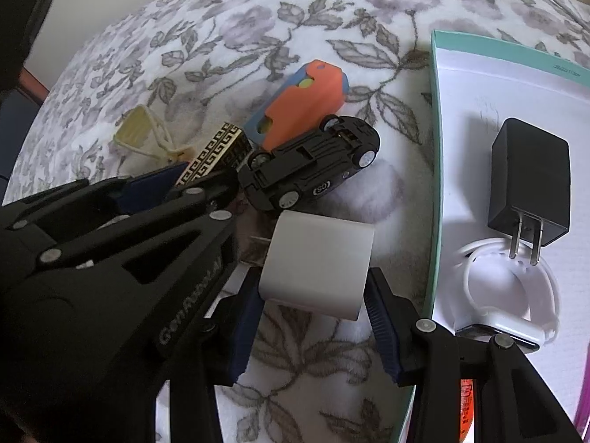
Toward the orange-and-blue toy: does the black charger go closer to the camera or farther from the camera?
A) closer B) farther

B

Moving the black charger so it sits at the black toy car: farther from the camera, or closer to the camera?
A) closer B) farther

B

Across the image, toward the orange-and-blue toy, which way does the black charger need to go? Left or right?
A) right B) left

B

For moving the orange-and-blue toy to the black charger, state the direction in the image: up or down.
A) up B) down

B

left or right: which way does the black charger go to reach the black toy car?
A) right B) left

B

